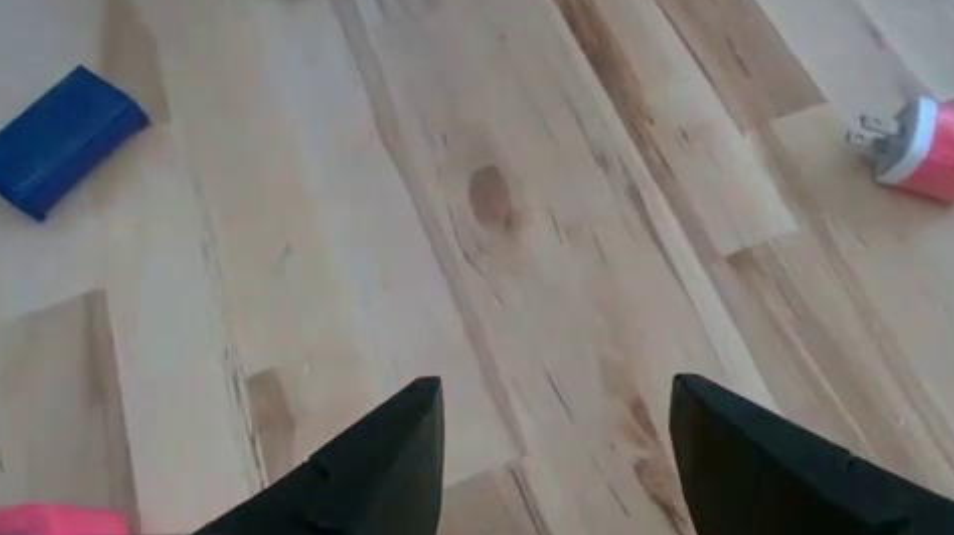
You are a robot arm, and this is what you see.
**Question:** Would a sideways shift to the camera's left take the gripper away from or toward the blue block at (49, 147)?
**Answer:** toward

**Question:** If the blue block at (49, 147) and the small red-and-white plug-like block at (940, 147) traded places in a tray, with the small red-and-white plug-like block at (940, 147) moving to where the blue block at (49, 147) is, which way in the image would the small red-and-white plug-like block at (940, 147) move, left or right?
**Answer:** left

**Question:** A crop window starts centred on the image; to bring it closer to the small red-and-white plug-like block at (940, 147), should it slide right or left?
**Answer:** right

